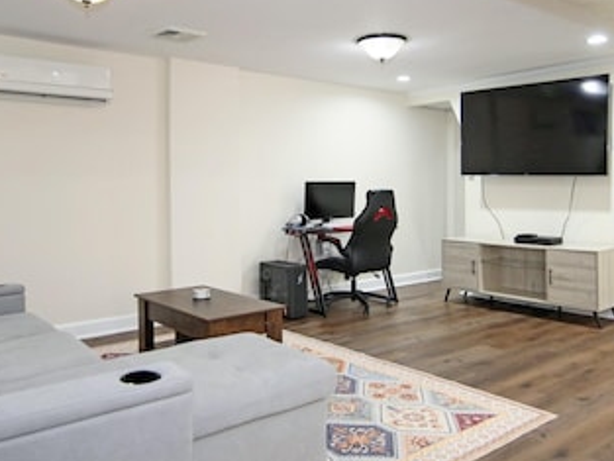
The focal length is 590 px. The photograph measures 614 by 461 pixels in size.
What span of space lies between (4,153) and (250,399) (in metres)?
3.14

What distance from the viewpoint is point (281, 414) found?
2.17 m

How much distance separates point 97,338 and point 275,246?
1.87 m

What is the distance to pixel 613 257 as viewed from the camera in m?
4.74

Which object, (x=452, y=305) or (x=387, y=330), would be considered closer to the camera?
(x=387, y=330)

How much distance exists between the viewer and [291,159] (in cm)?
582

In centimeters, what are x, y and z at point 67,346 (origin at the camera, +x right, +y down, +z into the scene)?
(-108, 52, 274)

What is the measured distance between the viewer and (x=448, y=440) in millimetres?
2672

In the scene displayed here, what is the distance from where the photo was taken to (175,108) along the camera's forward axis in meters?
4.92

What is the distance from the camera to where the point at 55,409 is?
5.22 feet

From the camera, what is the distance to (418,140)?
22.4 feet

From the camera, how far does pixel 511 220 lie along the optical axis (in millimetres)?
5768

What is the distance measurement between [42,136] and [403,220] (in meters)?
3.89

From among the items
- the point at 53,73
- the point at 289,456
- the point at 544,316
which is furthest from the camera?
the point at 544,316

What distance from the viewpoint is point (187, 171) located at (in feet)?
16.4

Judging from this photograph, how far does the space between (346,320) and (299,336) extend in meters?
0.64

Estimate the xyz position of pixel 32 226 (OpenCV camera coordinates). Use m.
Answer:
(-2.00, -0.04, 4.39)

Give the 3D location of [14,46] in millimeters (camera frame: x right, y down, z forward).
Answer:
(-2086, -1328, 4246)

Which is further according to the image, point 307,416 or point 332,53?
point 332,53

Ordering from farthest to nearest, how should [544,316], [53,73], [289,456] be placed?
[544,316] → [53,73] → [289,456]

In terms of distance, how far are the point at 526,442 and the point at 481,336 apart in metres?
1.82

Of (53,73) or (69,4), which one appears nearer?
(69,4)

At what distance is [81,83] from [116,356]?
1.99m
